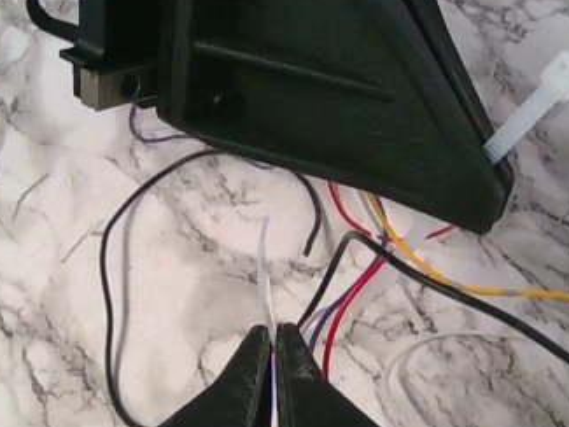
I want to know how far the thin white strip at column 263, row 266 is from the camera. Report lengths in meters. 0.296 m from the camera.
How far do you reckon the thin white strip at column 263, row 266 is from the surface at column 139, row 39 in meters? My estimate is 0.144 m.
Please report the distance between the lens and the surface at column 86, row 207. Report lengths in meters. 0.347 m from the camera.
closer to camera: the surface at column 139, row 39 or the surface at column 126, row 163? The surface at column 139, row 39, it seems.
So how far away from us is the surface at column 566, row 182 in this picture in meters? About 0.283 m.
